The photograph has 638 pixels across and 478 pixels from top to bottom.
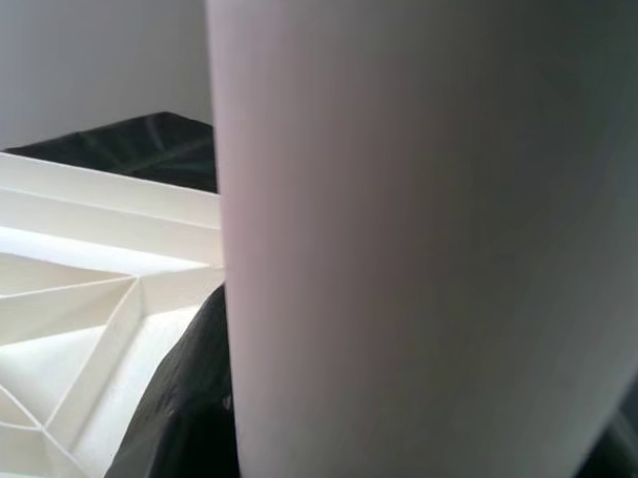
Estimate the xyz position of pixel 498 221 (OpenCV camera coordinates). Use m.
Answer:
(0.020, -0.002, 0.048)

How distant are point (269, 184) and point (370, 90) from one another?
0.017 meters

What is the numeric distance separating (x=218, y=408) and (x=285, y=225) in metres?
0.029

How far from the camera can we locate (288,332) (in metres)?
0.058

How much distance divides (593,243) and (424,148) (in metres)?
0.023

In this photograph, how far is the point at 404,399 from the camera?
0.191 feet

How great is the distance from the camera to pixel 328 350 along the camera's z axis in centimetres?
5.7

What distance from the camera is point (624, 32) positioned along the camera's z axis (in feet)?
0.140

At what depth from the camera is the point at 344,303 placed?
0.054 metres

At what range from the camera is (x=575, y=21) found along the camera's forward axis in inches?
1.67

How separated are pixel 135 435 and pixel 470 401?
0.156ft

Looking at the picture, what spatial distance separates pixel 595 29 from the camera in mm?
43

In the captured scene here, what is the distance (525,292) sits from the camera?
5.2cm

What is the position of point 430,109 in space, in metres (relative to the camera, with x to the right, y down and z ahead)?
(0.012, -0.014, 0.046)

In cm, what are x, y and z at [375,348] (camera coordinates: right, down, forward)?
(0.7, 1.4, 5.6)

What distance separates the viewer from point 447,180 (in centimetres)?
4.7
